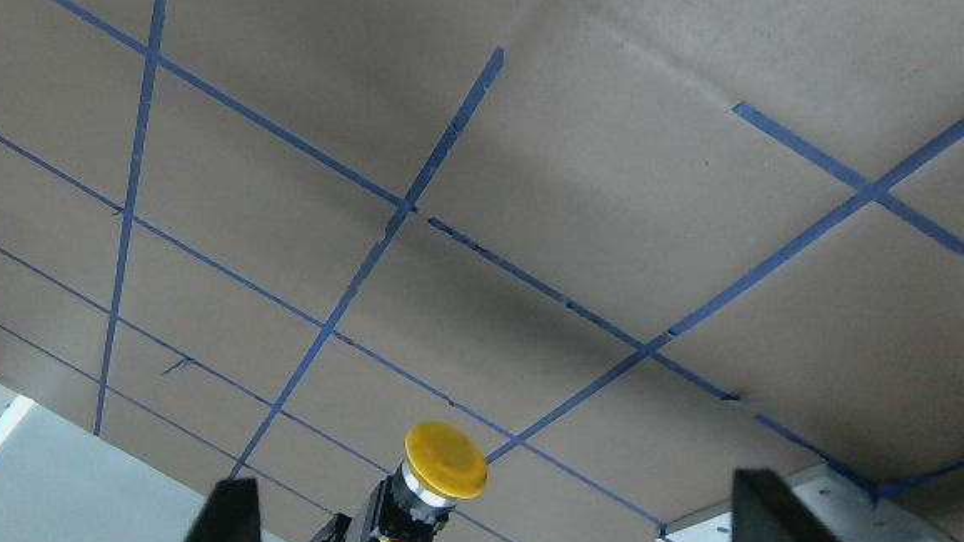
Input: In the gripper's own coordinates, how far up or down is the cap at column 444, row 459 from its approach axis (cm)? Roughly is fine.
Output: down: 11 centimetres
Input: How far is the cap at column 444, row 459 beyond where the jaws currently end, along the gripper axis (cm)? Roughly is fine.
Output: around 27 centimetres
